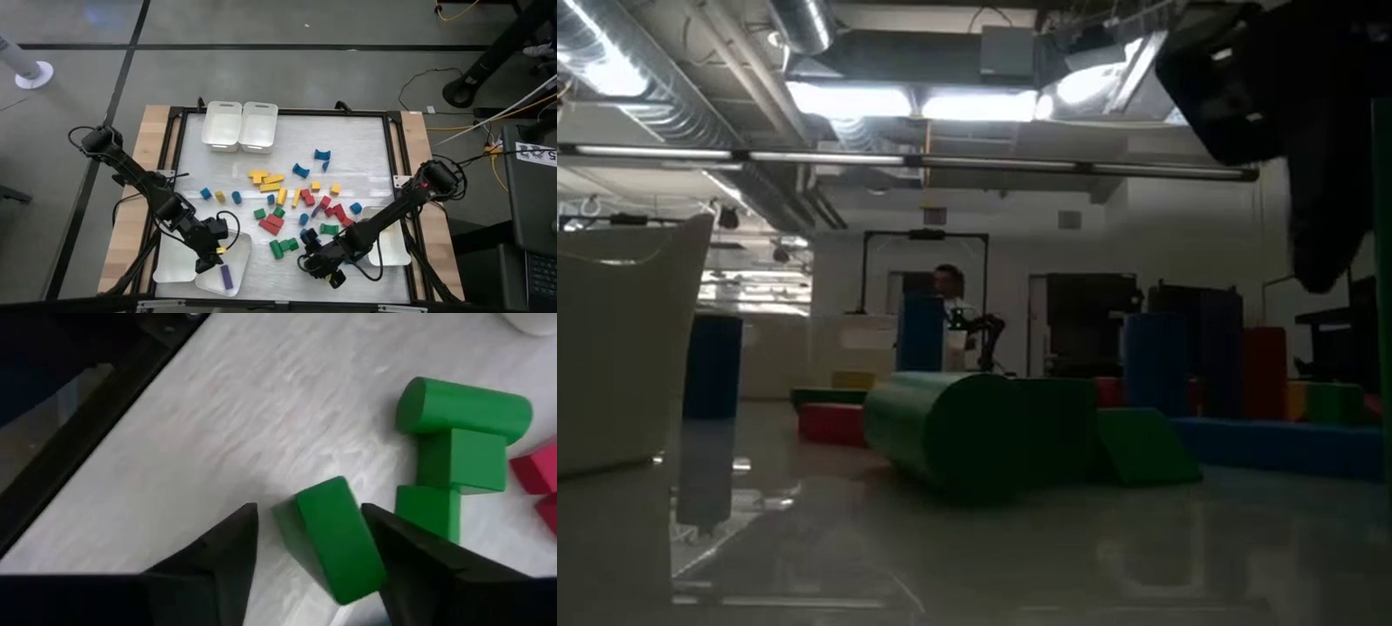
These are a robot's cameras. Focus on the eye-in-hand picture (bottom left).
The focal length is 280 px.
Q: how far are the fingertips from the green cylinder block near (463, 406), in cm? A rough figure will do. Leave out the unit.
11

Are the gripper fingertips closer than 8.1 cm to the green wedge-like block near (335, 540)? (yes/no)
yes

